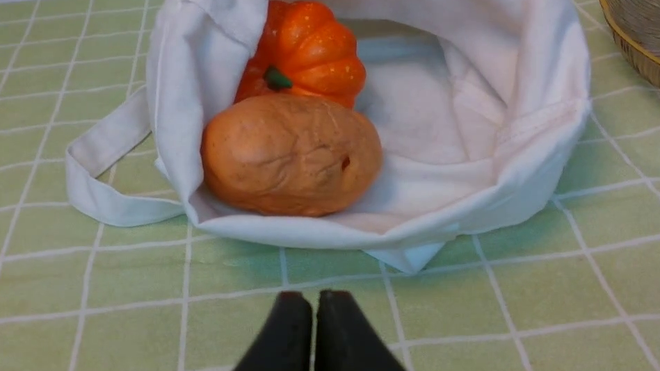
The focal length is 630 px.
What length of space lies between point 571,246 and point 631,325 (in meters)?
0.047

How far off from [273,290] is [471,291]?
0.302 ft

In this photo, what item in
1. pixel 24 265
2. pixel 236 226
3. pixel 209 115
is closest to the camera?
pixel 236 226

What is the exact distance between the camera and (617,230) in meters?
0.312

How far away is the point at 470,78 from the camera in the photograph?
1.258 ft

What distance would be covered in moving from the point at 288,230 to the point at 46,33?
367mm

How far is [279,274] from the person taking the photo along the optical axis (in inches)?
12.08

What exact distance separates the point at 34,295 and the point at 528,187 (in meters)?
0.241

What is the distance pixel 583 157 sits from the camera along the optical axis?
1.165 feet

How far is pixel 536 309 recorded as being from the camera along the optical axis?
28.2cm

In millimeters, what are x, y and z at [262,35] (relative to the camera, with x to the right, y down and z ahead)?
(-36, -81, 337)

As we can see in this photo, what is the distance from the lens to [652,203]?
0.324 meters

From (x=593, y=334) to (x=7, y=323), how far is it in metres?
0.266

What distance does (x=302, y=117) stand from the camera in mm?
289

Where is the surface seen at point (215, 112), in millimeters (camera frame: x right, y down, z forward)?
(-55, -35, 302)

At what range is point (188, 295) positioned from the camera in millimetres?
301

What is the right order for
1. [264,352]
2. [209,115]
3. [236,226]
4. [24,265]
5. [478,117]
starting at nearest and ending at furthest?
[264,352] < [236,226] < [209,115] < [24,265] < [478,117]

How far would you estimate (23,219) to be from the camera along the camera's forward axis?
0.349 meters

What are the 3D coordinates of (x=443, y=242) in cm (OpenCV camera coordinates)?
(5.2, 2.7, 29.3)

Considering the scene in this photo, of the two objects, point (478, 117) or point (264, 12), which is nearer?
point (264, 12)

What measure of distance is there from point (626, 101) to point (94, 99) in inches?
13.76

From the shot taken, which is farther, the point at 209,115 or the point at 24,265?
the point at 24,265

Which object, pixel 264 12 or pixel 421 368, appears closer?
pixel 421 368
